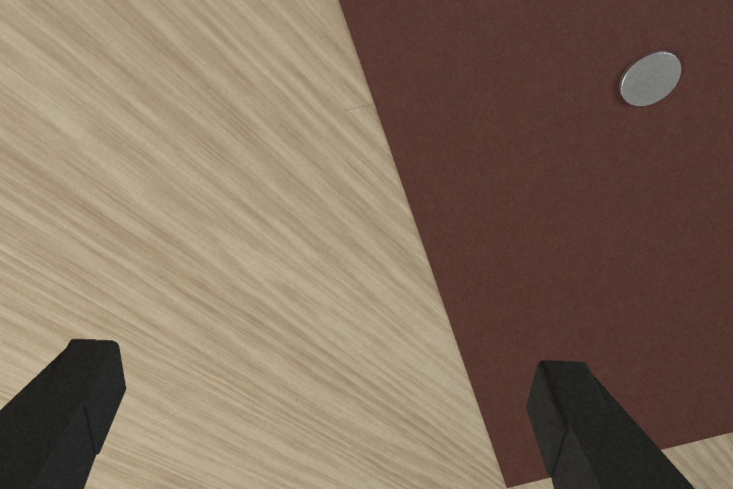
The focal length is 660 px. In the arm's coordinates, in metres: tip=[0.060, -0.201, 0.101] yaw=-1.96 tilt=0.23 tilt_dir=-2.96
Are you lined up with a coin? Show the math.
Coin: at (650, 77)
Going straight down, the gripper lands at: (286, 20)
Offset right in the image ~ 0.132 m
Offset up in the image ~ -0.022 m
Image right, in the arm's axes = (cos(yaw), sin(yaw)) = (cos(-1.96), sin(-1.96)) = (-0.379, -0.925)
Image up, in the arm's axes = (-sin(yaw), cos(yaw)) = (0.925, -0.379)
Move = offset right * image right + offset up * image up = 0.132 * (-0.379, -0.925) + (-0.022) * (0.925, -0.379) = (-0.070, -0.114) m
Goal = tip + move = (0.060, -0.201) + (-0.070, -0.114) = (-0.010, -0.315) m
Length of the move = sqrt((-0.070)**2 + (-0.114)**2) = 0.134 m
Lined up (within 0.02 m)? 0.134 >= 0.02, so no
